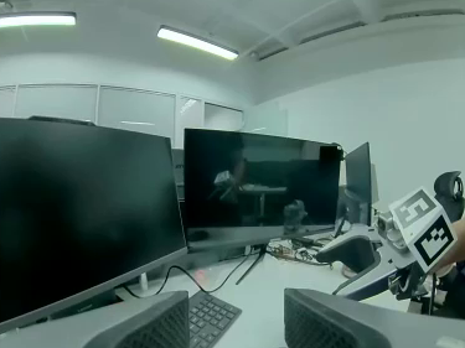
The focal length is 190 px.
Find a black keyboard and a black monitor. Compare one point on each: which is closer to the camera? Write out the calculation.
Black keyboard: pixel (212, 316), depth ~ 39.0 cm
Black monitor: pixel (252, 188), depth ~ 58.9 cm
Comparison: 39.0 < 58.9
Answer: black keyboard
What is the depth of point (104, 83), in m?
2.08
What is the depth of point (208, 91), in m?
3.11
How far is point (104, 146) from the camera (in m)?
0.32
